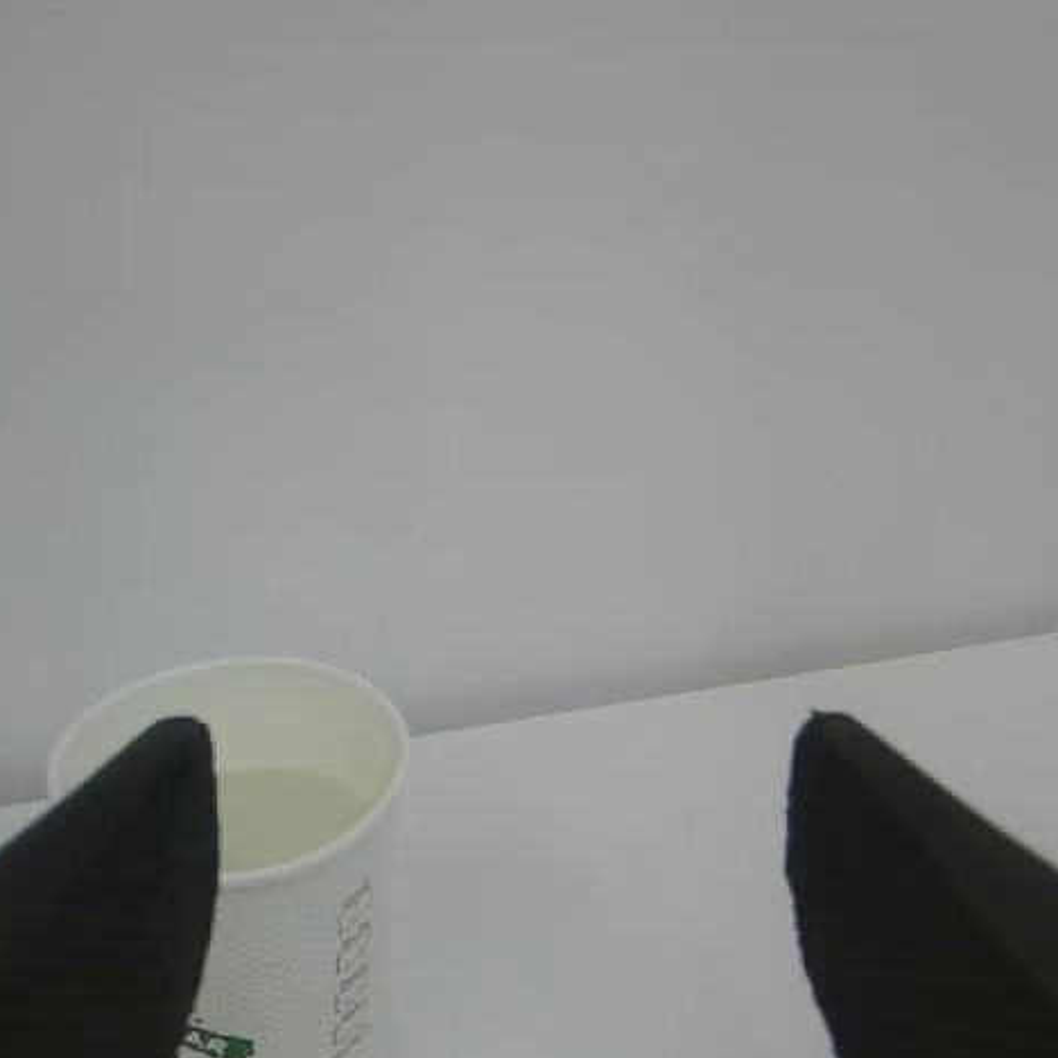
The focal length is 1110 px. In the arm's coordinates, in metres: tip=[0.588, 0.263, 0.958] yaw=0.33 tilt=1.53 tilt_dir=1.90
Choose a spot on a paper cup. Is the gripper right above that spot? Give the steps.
Paper cup: at (292, 989)
Where the gripper would land: below the image
Offset right in the image ~ -0.044 m
Offset up in the image ~ 0.091 m
Image right, in the arm's axes = (cos(yaw), sin(yaw)) = (cos(0.33), sin(0.33)) = (0.946, 0.324)
Image up, in the arm's axes = (-sin(yaw), cos(yaw)) = (-0.324, 0.946)
Move = offset right * image right + offset up * image up = -0.044 * (0.946, 0.324) + 0.091 * (-0.324, 0.946) = (-0.071, 0.072) m
New position = tip + move = (0.588, 0.263) + (-0.071, 0.072) = (0.517, 0.335) m
Distance to move = sqrt((-0.071)**2 + 0.072**2) = 0.101 m
Lined up (within 0.02 m)? 0.101 >= 0.02, so no
